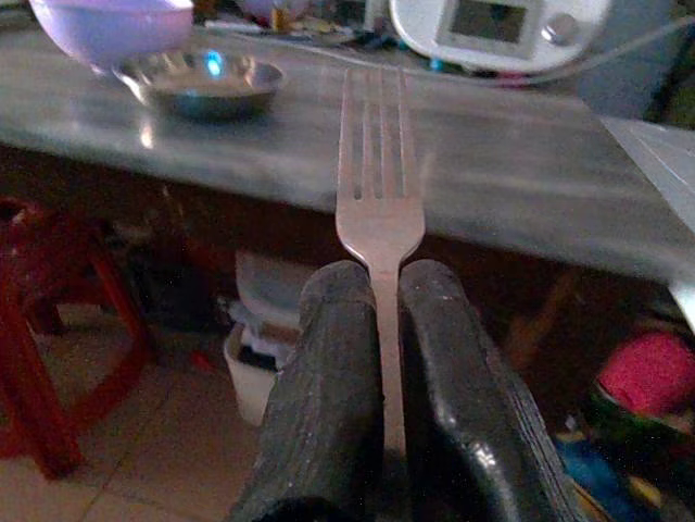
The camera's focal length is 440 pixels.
Weighing the surface at (326,52) against the surface at (50,398) for camera distance, the nearer is the surface at (326,52).
The estimated distance from the surface at (611,152) to the surface at (50,398) is eighty-seven centimetres.
Measured from the camera, the surface at (203,268) is ninety-four centimetres away.
The surface at (458,170) appears at a camera distance of thirty-three centimetres.
Between the surface at (479,194) and the surface at (445,288), the one that lies farther from the camera is the surface at (479,194).
The picture puts the surface at (611,152) at a depth of forty centimetres.
